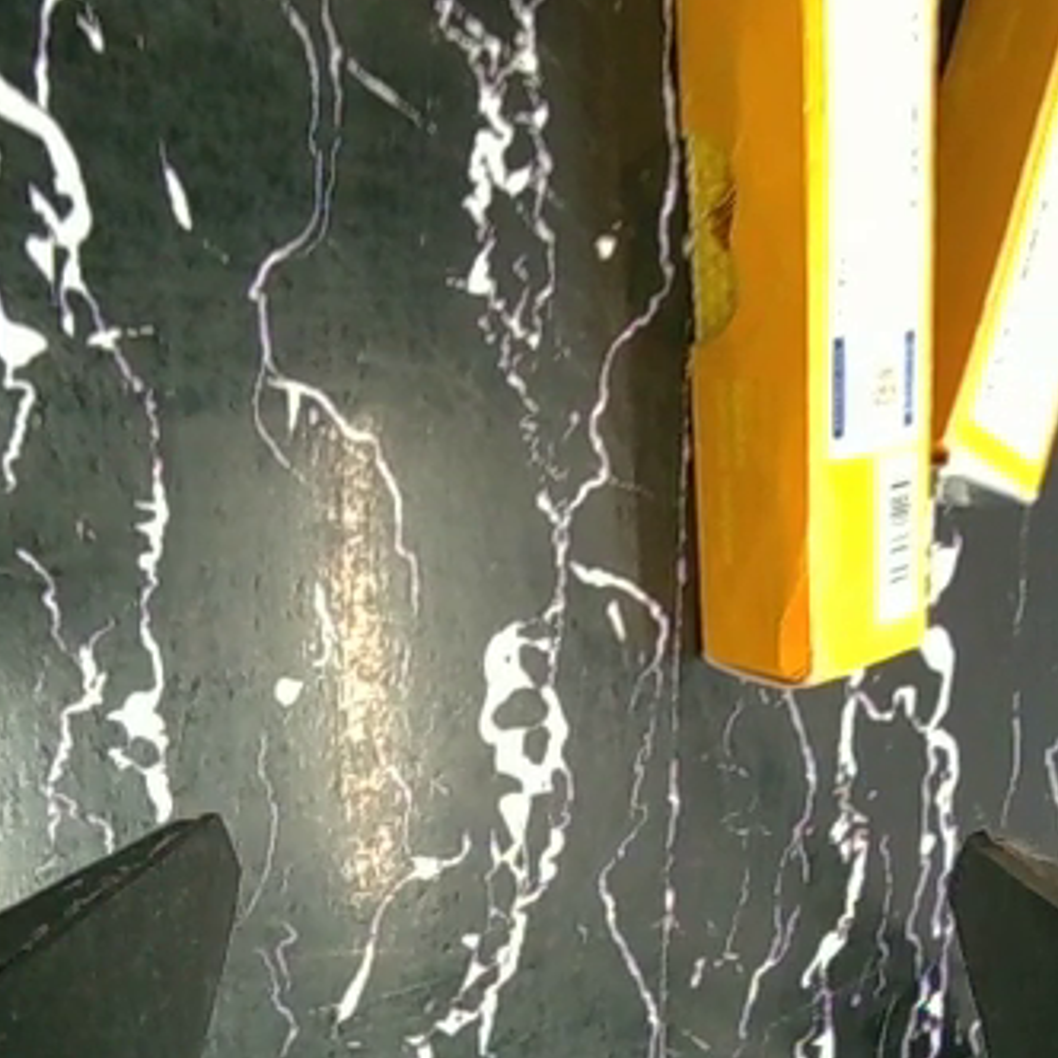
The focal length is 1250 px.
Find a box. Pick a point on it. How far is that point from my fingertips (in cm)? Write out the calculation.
Where the fingertips would meet: at (600, 862), depth ≈ 14.9 cm
Box: at (807, 20), depth ≈ 26.3 cm
Ahead = object depth − fingertip depth = 26.3 − 14.9 = 11.4 cm
Right of the fingertips ≈ 4.3 cm
Down from the fingertips ≈ -16.4 cm
Straight-line distance = √(ahead² + right² + down²) = √(11.4² + 4.3² + (-16.4)²) = 20.4 cm
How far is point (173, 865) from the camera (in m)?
0.127
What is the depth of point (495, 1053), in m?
0.318
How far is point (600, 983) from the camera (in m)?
0.338
